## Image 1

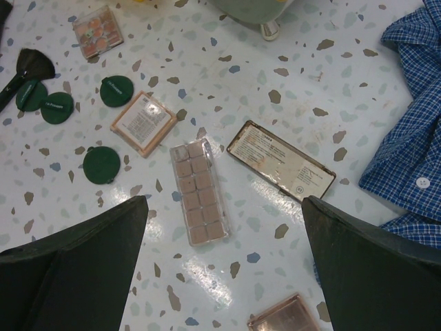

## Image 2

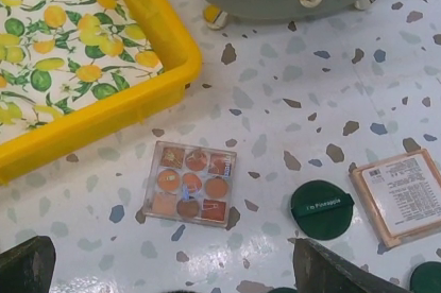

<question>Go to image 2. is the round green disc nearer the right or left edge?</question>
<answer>right</answer>
